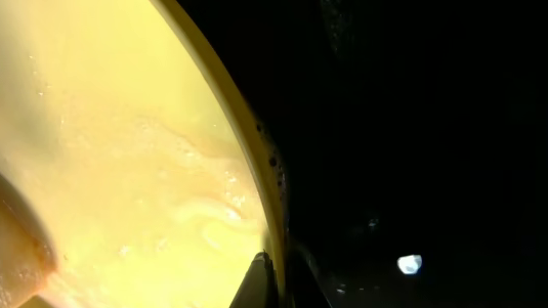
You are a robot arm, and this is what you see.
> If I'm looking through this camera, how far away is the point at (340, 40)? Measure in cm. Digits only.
7.3
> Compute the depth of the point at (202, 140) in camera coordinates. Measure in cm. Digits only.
9.5
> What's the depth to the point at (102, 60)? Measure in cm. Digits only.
9.3
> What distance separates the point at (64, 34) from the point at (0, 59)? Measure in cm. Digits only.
3.4
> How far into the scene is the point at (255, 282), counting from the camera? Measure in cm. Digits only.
7.3
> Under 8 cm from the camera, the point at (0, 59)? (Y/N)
N
